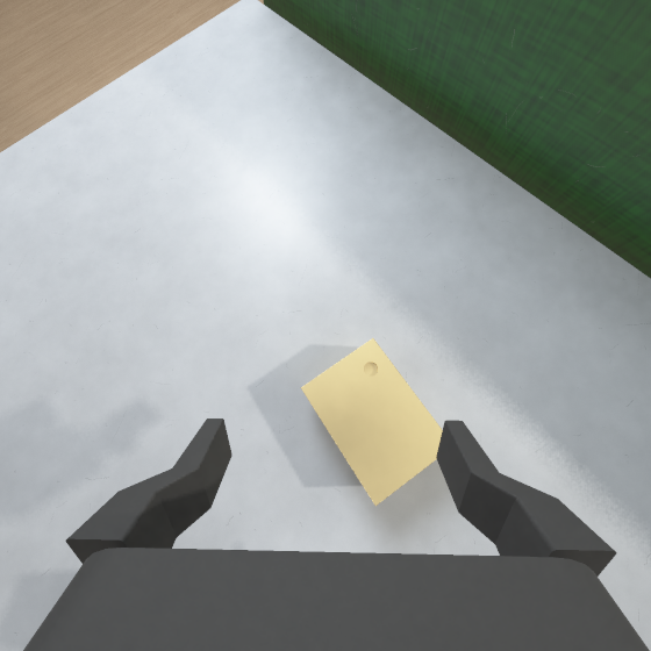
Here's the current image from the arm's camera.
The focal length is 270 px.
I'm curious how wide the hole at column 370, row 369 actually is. Approx. 0.013 metres.
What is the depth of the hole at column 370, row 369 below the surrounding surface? Approx. 0.003 metres.
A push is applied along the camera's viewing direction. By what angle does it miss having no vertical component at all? Approx. 75°.
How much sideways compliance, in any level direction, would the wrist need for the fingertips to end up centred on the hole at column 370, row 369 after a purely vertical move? Approx. 0.051 metres.
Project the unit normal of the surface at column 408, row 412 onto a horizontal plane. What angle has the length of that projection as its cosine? Approx. 90°.
